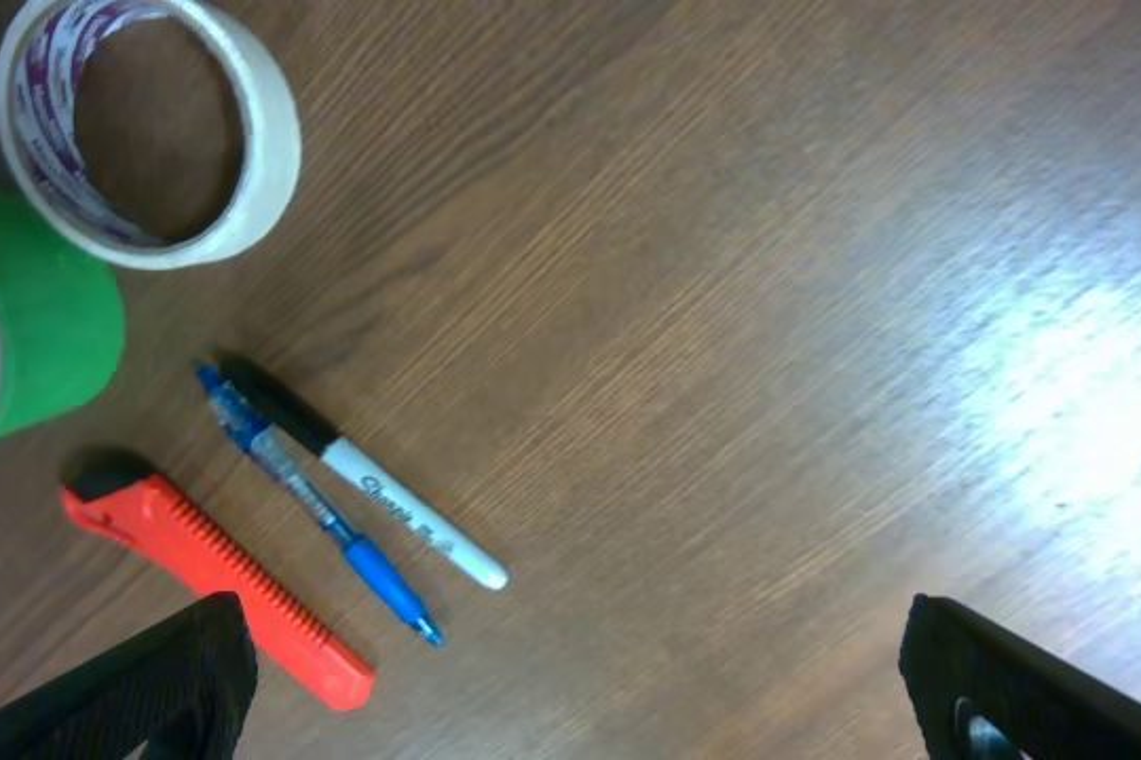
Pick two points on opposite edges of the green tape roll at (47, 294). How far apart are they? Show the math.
Physical size: about 7.8 cm
Edge pixels: (19, 199), (19, 427)
Size in the image = 427 - 199 = 228 px
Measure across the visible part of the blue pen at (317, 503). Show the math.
Physical size: about 13.9 cm
Edge pixels: (199, 377), (441, 634)
Size in the image = sqrt((441 - 199)^2 + (634 - 377)^2) = 353 px
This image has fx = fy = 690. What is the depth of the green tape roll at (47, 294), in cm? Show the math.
Distance = focal length * physical size / size in the image = 690 * 7.8 / 228 = 23.6 cm
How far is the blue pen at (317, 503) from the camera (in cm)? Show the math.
Distance = focal length * physical size / size in the image = 690 * 13.9 / 353 = 27.2 cm
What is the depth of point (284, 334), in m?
0.259
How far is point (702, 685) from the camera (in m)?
0.287
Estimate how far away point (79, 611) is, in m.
0.297
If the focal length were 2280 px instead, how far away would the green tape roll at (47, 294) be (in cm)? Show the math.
Distance = focal length * physical size / size in the image = 2280 * 7.8 / 228 = 78.0 cm
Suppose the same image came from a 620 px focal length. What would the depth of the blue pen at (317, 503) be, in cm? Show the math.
Distance = focal length * physical size / size in the image = 620 * 13.9 / 353 = 24.4 cm
